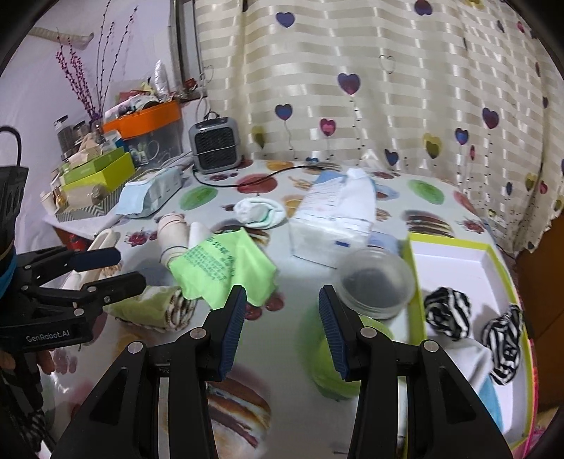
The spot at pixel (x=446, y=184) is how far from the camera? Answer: Seen from the camera, the spot at pixel (x=446, y=184) lies at a depth of 0.397 meters.
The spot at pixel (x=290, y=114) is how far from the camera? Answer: Seen from the camera, the spot at pixel (x=290, y=114) lies at a depth of 0.496 meters.
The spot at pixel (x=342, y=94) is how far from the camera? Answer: Seen from the camera, the spot at pixel (x=342, y=94) lies at a depth of 0.473 meters.
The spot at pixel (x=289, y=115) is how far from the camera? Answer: Seen from the camera, the spot at pixel (x=289, y=115) lies at a depth of 0.499 meters.
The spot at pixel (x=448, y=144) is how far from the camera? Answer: Seen from the camera, the spot at pixel (x=448, y=144) lies at a depth of 0.420 meters.
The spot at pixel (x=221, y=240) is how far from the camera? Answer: Seen from the camera, the spot at pixel (x=221, y=240) lies at a depth of 0.230 meters.
